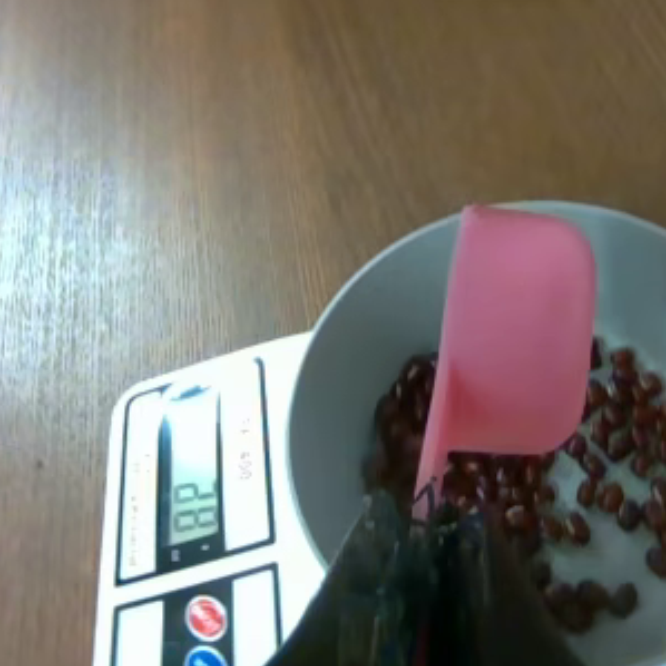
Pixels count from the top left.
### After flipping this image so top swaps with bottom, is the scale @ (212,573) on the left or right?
Left.

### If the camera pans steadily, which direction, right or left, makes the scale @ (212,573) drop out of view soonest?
Right.

